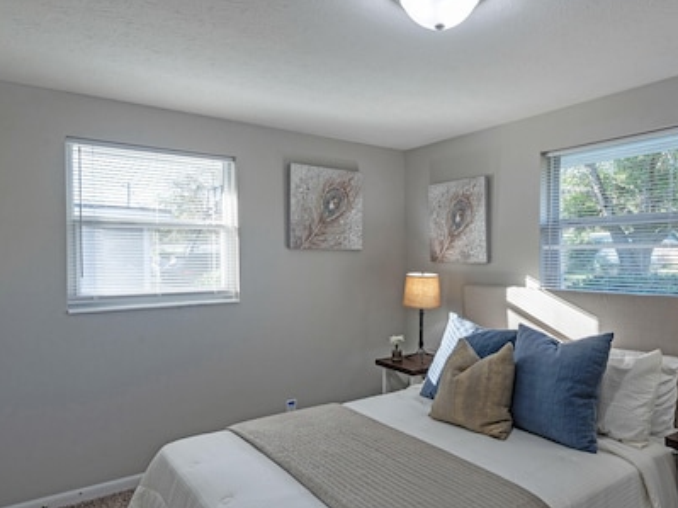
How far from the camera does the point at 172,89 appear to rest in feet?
10.2

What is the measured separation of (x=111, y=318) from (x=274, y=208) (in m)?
1.27

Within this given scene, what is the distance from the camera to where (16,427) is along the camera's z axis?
307cm

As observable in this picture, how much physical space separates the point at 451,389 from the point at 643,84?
1960 mm

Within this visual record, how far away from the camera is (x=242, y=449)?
228 centimetres

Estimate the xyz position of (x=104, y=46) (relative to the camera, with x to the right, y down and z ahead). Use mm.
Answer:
(-1034, -933, 2548)

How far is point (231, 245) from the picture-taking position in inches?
147

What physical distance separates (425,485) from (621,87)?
2341 millimetres

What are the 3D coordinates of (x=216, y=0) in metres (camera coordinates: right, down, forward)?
(-0.44, -0.95, 2.05)

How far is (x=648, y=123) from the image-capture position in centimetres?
259

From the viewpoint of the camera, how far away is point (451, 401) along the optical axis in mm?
2448

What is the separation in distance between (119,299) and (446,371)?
81.7 inches

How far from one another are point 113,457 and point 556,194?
3.23 metres

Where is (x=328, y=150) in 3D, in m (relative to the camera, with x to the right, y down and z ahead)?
(-0.05, -0.81, 4.09)

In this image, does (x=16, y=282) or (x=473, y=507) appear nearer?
(x=473, y=507)

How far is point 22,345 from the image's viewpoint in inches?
122

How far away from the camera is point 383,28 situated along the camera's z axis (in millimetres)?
2164

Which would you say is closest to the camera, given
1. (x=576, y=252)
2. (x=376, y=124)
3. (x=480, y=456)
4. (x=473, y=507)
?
(x=473, y=507)

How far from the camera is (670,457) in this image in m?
2.02

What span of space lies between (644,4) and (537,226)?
63.1 inches

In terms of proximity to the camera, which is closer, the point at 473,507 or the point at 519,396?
the point at 473,507

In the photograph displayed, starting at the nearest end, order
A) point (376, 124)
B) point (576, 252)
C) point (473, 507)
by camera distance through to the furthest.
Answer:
point (473, 507), point (576, 252), point (376, 124)
